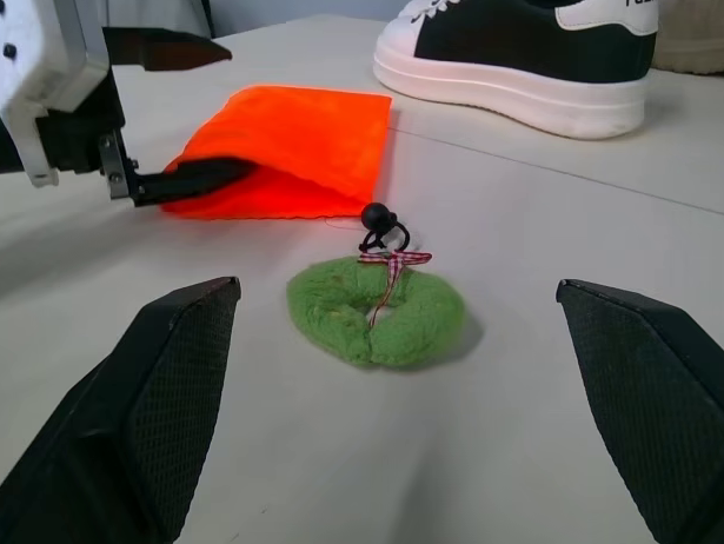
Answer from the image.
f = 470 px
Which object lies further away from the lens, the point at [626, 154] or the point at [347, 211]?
point at [626, 154]
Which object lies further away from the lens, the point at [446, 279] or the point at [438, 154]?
point at [438, 154]
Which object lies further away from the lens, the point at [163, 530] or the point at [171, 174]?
point at [171, 174]
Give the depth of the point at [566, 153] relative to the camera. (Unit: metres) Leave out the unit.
0.328
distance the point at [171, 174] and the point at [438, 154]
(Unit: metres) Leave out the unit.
0.179
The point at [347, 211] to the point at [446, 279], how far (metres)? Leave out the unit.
0.076
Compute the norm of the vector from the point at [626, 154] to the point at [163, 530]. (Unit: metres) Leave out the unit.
0.354
